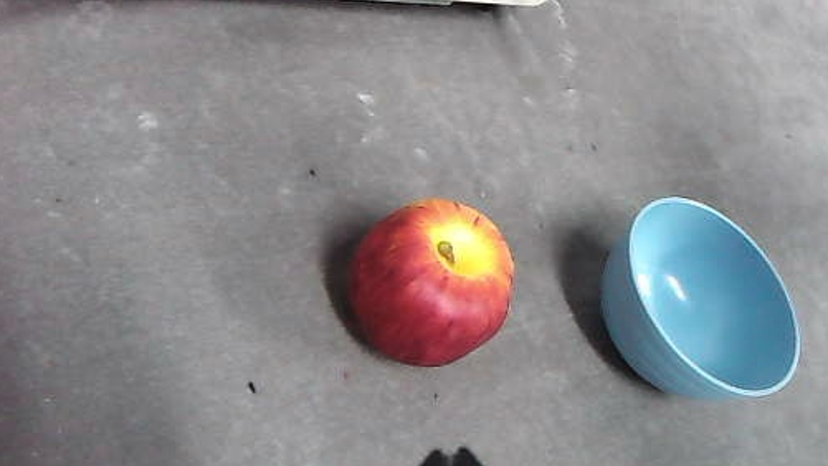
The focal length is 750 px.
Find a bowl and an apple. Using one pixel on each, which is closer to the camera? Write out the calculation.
Bowl: at (701, 296), depth ~ 47.3 cm
Apple: at (430, 285), depth ~ 31.6 cm
Depths: 31.6 < 47.3
Closer: apple
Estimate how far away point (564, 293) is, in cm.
43.9
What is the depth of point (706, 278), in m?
0.471
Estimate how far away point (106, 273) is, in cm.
31.0
